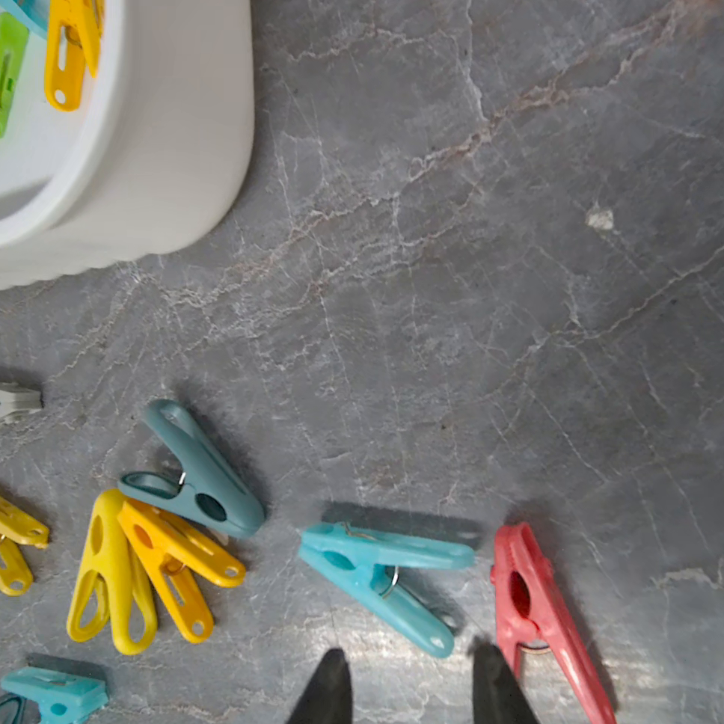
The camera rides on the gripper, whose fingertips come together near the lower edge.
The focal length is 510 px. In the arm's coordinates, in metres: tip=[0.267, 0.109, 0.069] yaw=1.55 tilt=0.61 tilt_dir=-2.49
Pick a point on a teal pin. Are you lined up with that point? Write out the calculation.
Teal pin: at (378, 581)
Going straight down, the gripper lands at: (485, 576)
Offset right in the picture ≈ -0.032 m
Offset up in the picture ≈ -0.004 m
Picture right, in the arm's axes = (cos(yaw), sin(yaw)) = (cos(1.55), sin(1.55)) = (0.021, 1.000)
Picture up, in the arm's axes = (-sin(yaw), cos(yaw)) = (-1.000, 0.021)
Move = offset right · picture right + offset up · picture up = -0.032 · (0.021, 1.000) + (-0.004) · (-1.000, 0.021) = (0.003, -0.032) m
Goal = tip + move = (0.267, 0.109) + (0.003, -0.032) = (0.270, 0.077) m
Length of the move = √(0.003² + (-0.032)²) = 0.032 m
Lined up (within 0.02 m)? 0.032 ≥ 0.02, so no
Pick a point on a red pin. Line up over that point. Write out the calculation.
Red pin: at (551, 626)
Going straight down, the gripper lands at: (485, 576)
Offset right in the picture ≈ 0.020 m
Offset up in the picture ≈ -0.006 m
Picture right, in the arm's axes = (cos(yaw), sin(yaw)) = (cos(1.55), sin(1.55)) = (0.021, 1.000)
Picture up, in the arm's axes = (-sin(yaw), cos(yaw)) = (-1.000, 0.021)
Move = offset right · picture right + offset up · picture up = 0.020 · (0.021, 1.000) + (-0.006) · (-1.000, 0.021) = (0.006, 0.020) m
Goal = tip + move = (0.267, 0.109) + (0.006, 0.020) = (0.273, 0.129) m
Length of the move = √(0.006² + 0.020²) = 0.021 m
Lined up before the move (within 0.02 m)? 0.021 ≥ 0.02, so no
